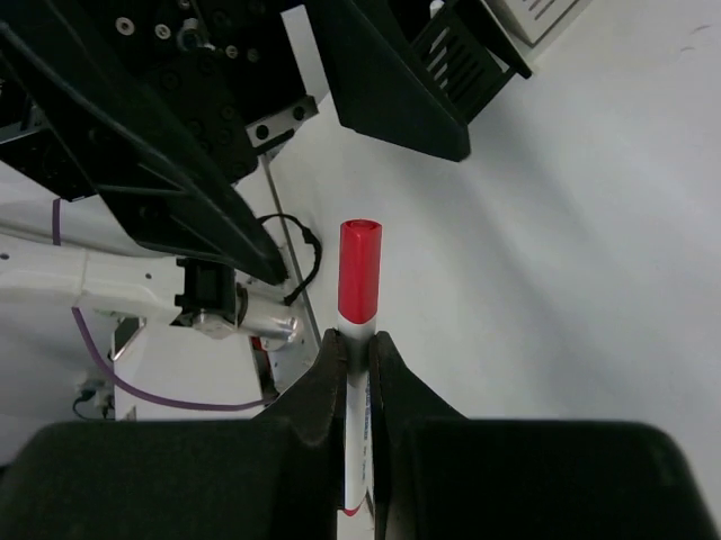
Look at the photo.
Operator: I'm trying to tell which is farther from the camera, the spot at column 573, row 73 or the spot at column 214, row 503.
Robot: the spot at column 573, row 73
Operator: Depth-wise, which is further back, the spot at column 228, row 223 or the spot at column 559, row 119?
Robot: the spot at column 559, row 119
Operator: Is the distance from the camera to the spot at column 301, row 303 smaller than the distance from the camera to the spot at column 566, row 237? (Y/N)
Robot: N
